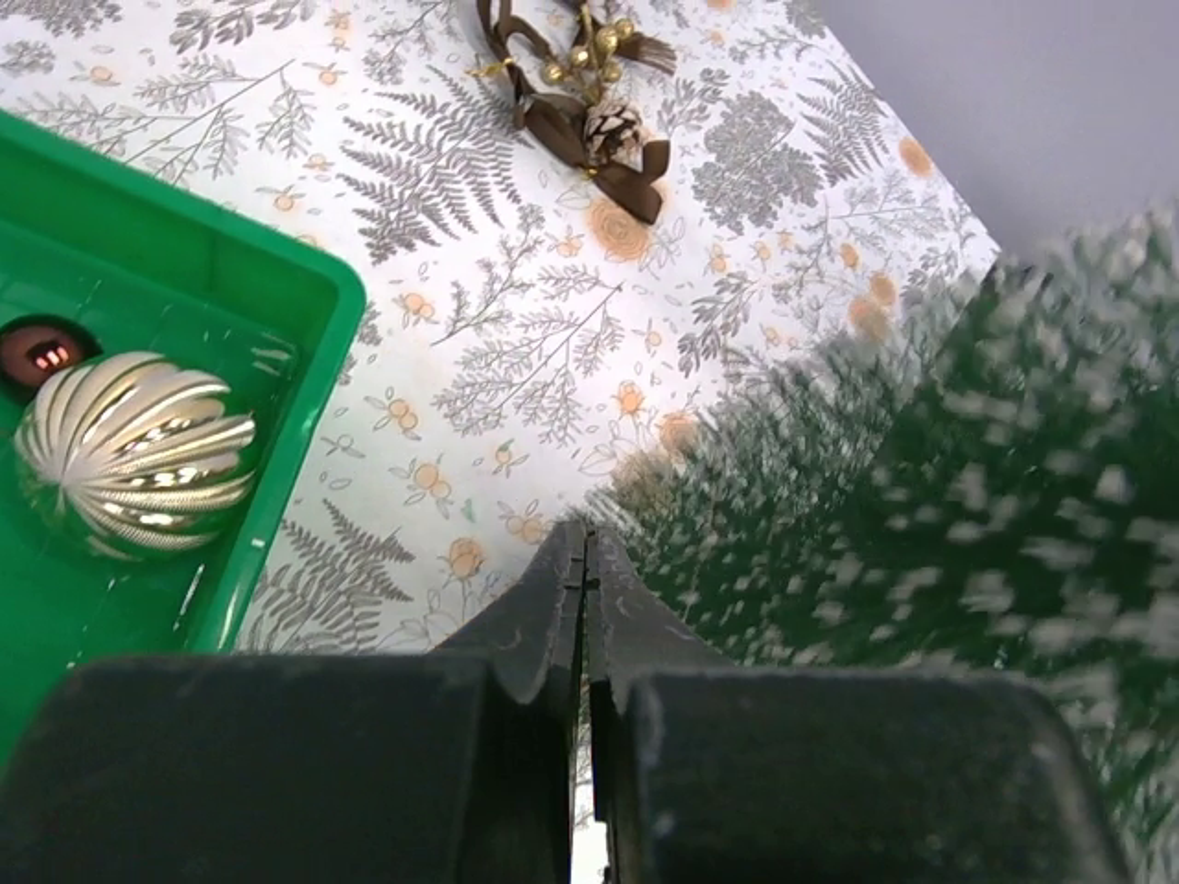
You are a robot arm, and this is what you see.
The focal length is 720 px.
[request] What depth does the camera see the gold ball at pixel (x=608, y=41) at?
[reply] About 458mm.
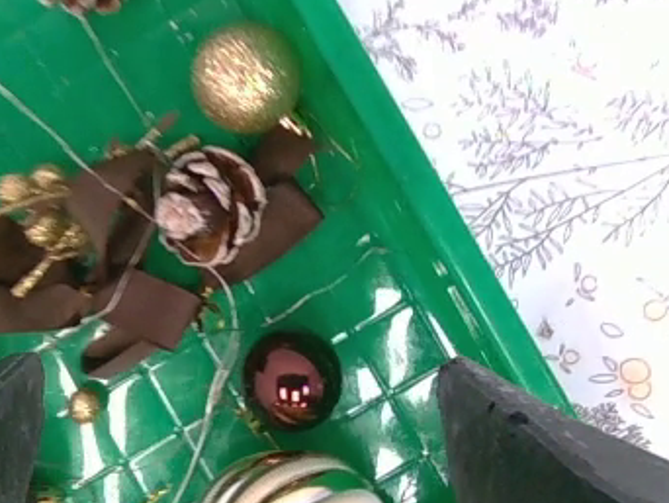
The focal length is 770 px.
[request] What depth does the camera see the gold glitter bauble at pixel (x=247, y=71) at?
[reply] About 251mm.
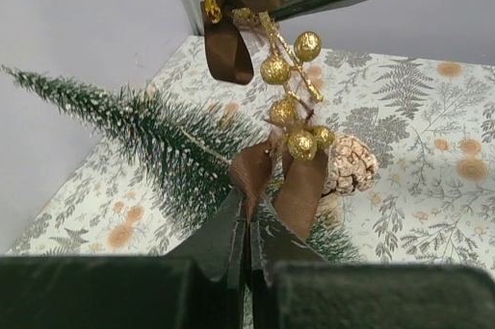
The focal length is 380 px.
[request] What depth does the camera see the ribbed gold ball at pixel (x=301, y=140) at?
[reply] About 173mm.
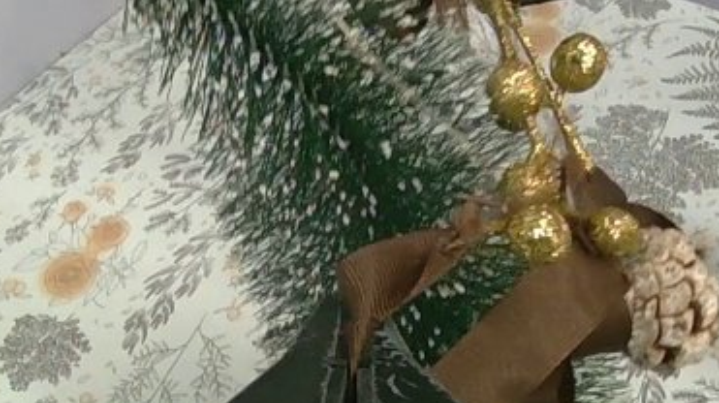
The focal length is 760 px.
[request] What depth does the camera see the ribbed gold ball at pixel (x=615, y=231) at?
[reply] About 166mm.
